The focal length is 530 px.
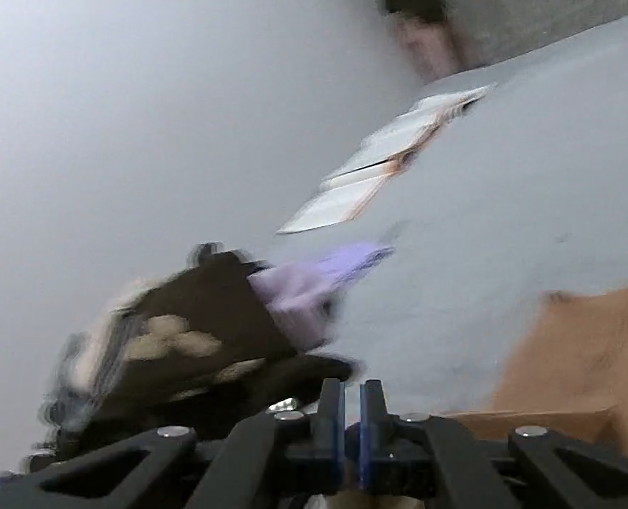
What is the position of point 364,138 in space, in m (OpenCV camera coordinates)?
(0.228, -0.535, 2.425)

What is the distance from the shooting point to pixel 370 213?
41.86 inches

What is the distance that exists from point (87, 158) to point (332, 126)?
1.074 meters

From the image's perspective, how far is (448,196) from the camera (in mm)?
873

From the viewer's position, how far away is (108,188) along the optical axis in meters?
1.828

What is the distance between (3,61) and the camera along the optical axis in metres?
1.625

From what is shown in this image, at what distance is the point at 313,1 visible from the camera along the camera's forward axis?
2.353 m

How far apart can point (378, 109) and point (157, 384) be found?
7.029 feet

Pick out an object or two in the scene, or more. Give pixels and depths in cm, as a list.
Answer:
- white wall (31, 84): 168.5 cm

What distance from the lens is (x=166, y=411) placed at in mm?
572

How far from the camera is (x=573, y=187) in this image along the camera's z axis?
0.614 m

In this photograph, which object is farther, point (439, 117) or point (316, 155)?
point (316, 155)

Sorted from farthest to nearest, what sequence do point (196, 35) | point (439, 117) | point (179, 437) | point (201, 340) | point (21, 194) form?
point (196, 35) → point (21, 194) → point (439, 117) → point (201, 340) → point (179, 437)

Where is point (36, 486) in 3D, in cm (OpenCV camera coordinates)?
(-4.2, 3.4, 6.7)

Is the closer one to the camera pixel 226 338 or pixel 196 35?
pixel 226 338

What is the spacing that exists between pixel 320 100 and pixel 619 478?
2.368m

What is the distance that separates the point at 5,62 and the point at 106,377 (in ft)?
5.251

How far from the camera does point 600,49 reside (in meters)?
1.056
